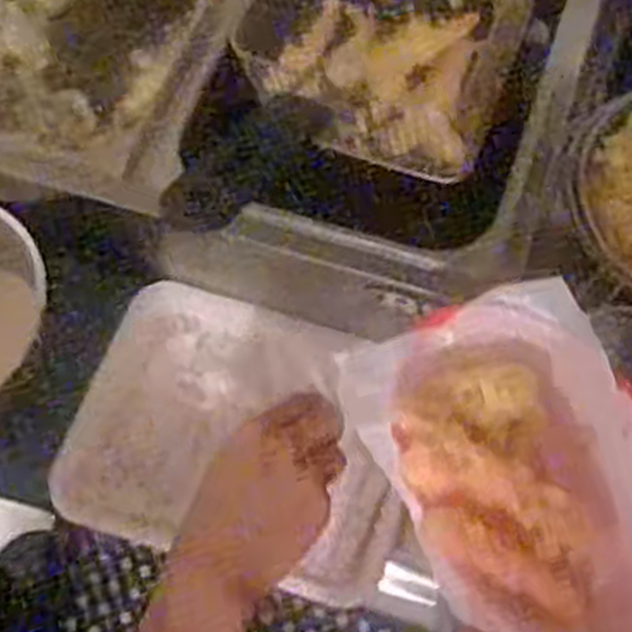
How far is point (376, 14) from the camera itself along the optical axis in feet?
2.511

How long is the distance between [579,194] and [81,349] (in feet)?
1.374

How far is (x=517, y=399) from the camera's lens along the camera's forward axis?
1.717ft

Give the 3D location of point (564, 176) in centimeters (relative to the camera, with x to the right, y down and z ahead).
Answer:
(19.4, -11.0, 73.8)

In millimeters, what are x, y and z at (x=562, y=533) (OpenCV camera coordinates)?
(127, 110, 502)

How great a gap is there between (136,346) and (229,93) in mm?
230

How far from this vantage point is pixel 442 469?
0.503 m

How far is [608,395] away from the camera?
1.734 ft

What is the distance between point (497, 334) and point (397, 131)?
8.41 inches

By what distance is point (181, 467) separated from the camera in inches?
31.43

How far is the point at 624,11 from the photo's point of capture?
2.467ft

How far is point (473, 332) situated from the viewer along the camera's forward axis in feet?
1.873

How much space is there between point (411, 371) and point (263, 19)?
0.331 meters

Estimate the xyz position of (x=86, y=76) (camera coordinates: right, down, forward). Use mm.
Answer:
(-192, -205, 836)

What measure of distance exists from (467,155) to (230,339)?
25.8cm

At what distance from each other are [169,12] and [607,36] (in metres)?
0.376

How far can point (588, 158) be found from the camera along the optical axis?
0.742 metres

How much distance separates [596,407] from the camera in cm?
53.7
